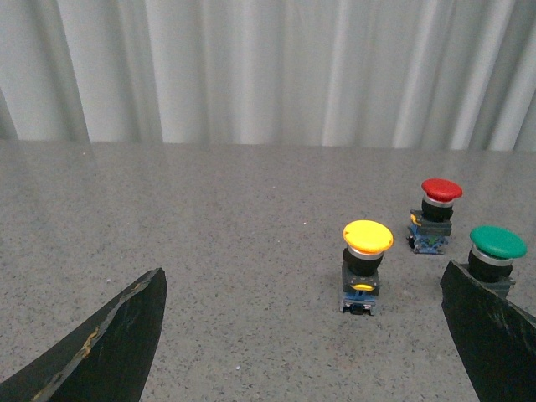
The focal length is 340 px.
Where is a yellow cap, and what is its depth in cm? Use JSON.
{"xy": [367, 236], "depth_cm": 26.3}
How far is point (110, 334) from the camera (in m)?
0.070
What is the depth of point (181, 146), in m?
0.656
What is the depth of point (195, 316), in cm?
28.4
